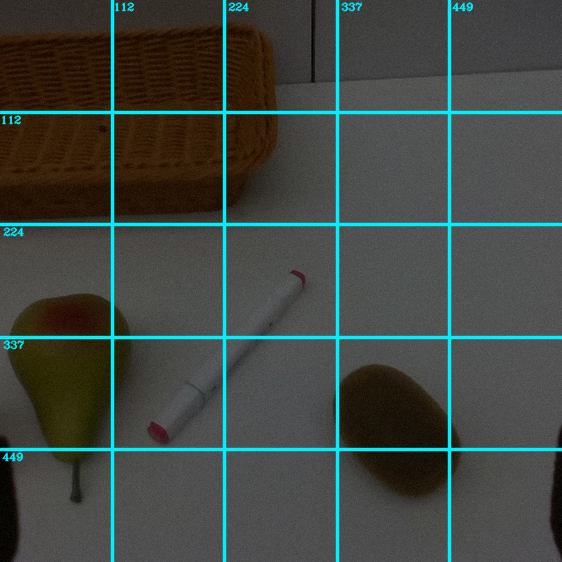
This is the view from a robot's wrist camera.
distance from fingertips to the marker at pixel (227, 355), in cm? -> about 32.8 centimeters
